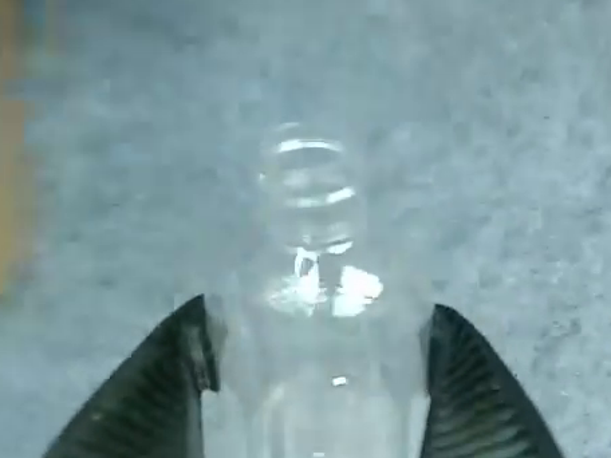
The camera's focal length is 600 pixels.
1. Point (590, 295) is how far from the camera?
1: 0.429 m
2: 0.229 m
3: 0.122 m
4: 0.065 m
2
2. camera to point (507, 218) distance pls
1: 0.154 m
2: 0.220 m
2
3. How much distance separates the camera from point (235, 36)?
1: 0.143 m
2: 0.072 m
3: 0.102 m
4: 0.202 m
4
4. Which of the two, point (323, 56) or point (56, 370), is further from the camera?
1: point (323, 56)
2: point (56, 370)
2
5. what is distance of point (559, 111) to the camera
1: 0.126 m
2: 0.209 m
2
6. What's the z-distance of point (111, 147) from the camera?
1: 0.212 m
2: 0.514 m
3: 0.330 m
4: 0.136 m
1
